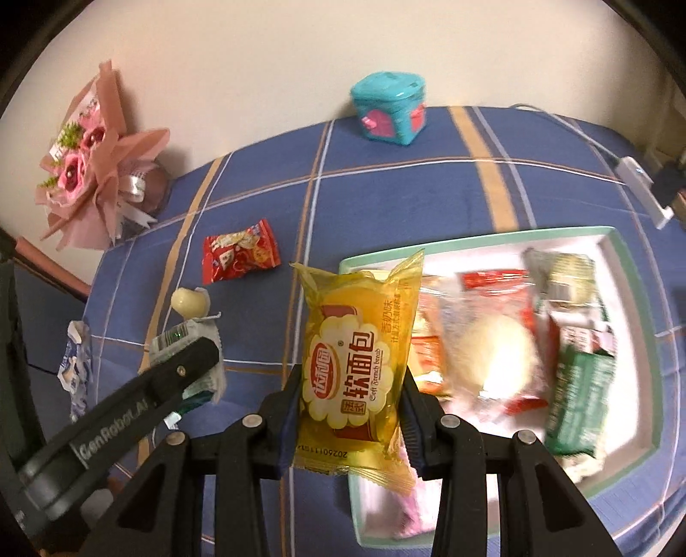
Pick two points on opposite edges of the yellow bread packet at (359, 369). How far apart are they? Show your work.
Actual span ≈ 3.9 cm
Opposite edges: (301, 369), (406, 369)
Span in pixels = 406 − 301 = 105 px
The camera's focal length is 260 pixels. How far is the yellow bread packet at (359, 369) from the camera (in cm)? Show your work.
Depth = focal length × actual span / span in pixels = 260 × 3.9 / 105 = 9.7 cm
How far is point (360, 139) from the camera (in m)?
0.316
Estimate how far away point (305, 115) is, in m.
0.351
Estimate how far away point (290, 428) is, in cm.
8.0
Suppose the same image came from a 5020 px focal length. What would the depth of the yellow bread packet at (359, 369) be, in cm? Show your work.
Depth = focal length × actual span / span in pixels = 5020 × 3.9 / 105 = 186.5 cm
